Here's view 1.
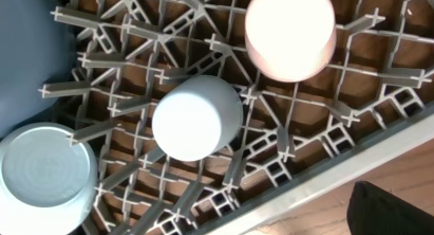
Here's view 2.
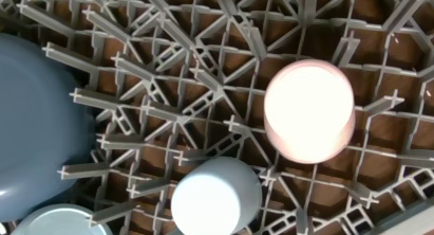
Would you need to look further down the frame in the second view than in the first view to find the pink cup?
Yes
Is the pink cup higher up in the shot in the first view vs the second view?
Yes
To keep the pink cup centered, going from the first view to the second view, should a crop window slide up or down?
Down
